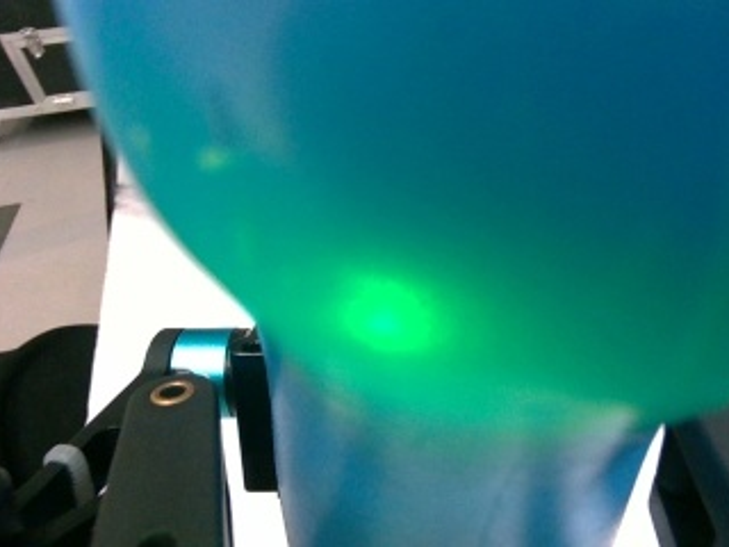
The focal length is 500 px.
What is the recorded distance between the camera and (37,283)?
131.9 centimetres

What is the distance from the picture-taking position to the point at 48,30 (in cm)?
179.9

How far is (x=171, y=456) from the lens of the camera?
61mm

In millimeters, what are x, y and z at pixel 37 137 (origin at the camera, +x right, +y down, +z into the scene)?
(-1301, -540, 1951)

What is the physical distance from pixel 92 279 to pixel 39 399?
1181 millimetres

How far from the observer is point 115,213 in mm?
298

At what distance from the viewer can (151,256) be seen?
26.8cm

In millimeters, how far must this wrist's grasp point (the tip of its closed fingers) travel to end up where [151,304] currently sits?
172

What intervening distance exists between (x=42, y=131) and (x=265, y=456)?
2.376 m

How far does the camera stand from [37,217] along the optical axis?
1.548 m

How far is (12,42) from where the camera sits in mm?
1816

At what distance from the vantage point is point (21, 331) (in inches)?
46.70

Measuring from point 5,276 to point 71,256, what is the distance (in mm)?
172

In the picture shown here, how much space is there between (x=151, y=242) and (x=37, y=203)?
164.7 centimetres

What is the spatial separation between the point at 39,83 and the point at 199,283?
2178 millimetres

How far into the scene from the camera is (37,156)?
1.840 metres

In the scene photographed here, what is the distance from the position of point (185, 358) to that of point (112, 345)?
0.158 m

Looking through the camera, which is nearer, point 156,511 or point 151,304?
point 156,511

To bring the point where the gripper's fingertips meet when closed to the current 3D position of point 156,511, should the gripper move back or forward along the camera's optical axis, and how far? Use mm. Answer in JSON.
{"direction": "back", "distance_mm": 60}

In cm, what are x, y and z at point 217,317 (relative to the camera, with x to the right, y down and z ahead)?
(-6.9, 2.1, 23.3)

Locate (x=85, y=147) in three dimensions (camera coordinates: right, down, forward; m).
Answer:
(-1.060, -0.481, 1.866)
